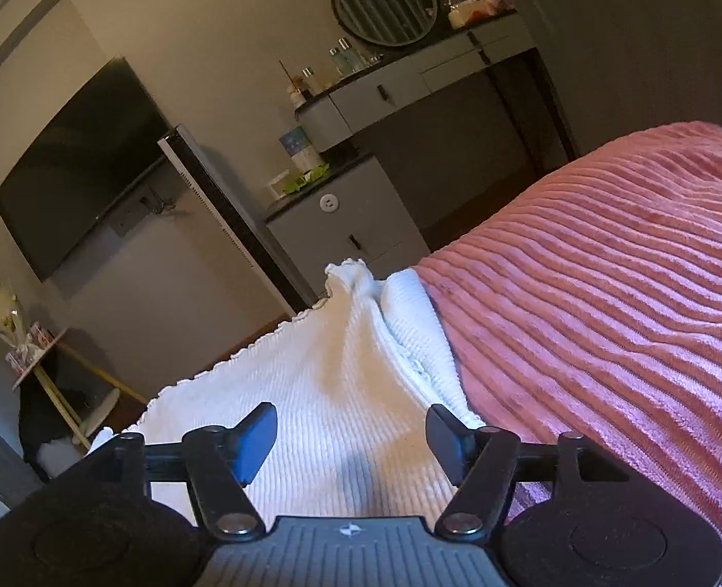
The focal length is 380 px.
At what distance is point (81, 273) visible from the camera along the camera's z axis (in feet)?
4.983

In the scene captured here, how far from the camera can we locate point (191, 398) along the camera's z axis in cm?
33.9

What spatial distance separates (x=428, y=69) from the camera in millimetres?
1051

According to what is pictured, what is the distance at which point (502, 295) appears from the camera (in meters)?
0.238

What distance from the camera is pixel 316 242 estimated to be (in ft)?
3.921

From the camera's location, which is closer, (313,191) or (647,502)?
(647,502)

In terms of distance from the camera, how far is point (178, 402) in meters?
0.345

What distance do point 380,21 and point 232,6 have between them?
60.3 cm

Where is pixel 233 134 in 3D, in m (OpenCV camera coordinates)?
(-0.500, -0.645, 1.376)

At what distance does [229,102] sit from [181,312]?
991 millimetres

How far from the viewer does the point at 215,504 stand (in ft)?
0.192

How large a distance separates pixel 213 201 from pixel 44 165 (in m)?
0.954

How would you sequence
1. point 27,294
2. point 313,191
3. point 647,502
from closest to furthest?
point 647,502 → point 313,191 → point 27,294

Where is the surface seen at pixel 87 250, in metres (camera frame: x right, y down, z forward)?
(-1.313, -0.231, 1.491)

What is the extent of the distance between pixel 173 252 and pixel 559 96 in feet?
5.674

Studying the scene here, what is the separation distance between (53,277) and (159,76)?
112.5cm

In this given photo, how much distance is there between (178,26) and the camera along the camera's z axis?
45.72 inches

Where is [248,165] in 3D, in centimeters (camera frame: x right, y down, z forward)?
(-44.5, -52.0, 142.9)

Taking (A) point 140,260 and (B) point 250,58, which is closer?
(B) point 250,58

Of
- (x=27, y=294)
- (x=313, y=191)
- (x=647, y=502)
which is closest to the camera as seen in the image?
(x=647, y=502)

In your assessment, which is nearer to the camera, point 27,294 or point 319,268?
point 319,268

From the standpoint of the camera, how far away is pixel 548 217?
0.275 meters

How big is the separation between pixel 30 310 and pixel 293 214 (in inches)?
65.38
